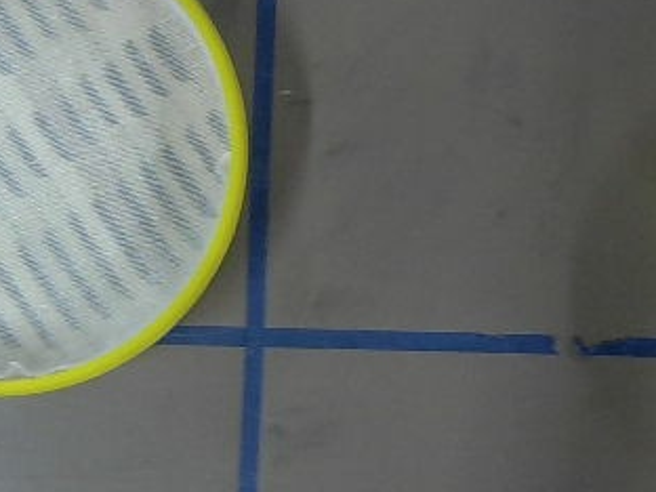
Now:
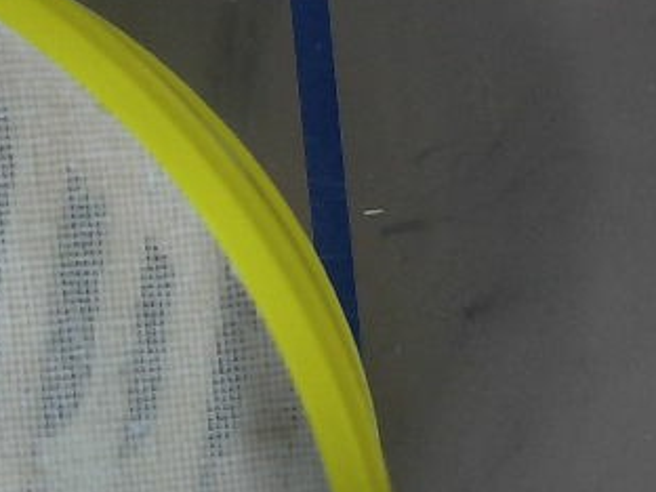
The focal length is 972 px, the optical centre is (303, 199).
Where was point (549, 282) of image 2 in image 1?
[373, 142]
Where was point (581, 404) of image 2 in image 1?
[382, 209]
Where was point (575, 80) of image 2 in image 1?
[400, 39]
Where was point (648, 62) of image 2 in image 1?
[439, 35]
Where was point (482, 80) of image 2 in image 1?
[351, 32]
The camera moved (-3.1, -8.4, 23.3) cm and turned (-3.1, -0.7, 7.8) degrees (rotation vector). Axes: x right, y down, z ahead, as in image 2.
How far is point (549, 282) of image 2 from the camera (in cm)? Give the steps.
In image 1: (373, 142)
Lens distortion: small
With the camera's turn undone = (373, 142) rotated by (3.1, 0.7, -7.8) degrees = (373, 79)
Shift in y = 79 - 282 = -203 px
Pixels from centre = 79 - 199 = -120 px
Depth = (focal length * move down - pixels from centre * move ahead) / shift = (972 * (-8.4) - (-120) * 23.3) / (-203) = (-8164.8 - (-2796)) / (-203) = -5368.8 / (-203) = 26.4 cm
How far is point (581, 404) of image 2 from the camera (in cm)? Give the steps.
In image 1: (382, 209)
Lens distortion: small
With the camera's turn undone = (382, 209) rotated by (3.1, 0.7, -7.8) degrees = (391, 145)
Shift in y = 145 - 404 = -259 px
Pixels from centre = 145 - 199 = -54 px
Depth = (focal length * move down - pixels from centre * move ahead) / shift = (972 * (-8.4) - (-54) * 23.3) / (-259) = (-8164.8 - (-1258.2)) / (-259) = -6906.6 / (-259) = 26.7 cm
